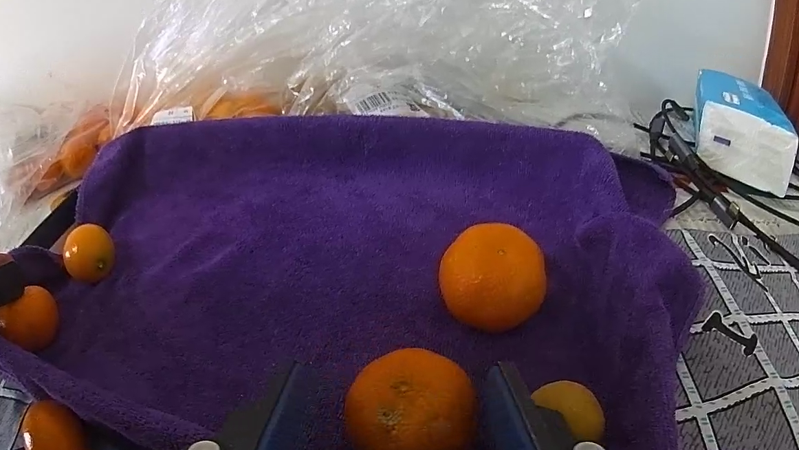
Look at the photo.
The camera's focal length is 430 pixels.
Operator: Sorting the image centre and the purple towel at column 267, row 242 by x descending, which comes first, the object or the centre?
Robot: The centre
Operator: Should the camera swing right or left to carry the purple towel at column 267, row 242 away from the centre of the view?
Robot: Right
